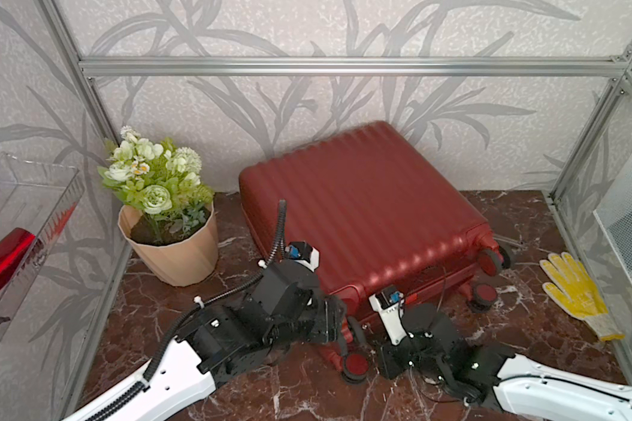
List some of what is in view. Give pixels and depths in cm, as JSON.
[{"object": "green white artificial flowers", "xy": [174, 200], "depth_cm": 86.2}, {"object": "beige slotted plastic scoop", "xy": [505, 221], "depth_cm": 117.8}]
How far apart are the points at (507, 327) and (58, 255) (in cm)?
98.3
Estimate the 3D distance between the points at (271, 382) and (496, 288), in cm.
55.1
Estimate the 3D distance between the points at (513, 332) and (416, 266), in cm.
34.1
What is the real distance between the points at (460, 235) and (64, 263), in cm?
83.5
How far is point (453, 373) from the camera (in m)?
0.629
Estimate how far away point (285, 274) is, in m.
0.526
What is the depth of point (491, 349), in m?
0.971
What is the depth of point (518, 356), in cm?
59.5
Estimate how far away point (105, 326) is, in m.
0.987
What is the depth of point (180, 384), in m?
0.458
